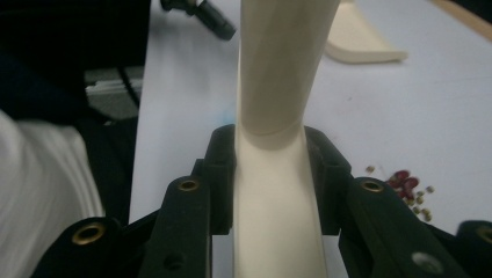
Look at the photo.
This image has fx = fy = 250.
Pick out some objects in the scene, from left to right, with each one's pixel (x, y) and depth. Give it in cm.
- cream plastic dustpan: [352, 38]; 35.5 cm
- red bean: [400, 175]; 21.3 cm
- red bean: [409, 194]; 20.2 cm
- red bean: [412, 182]; 20.9 cm

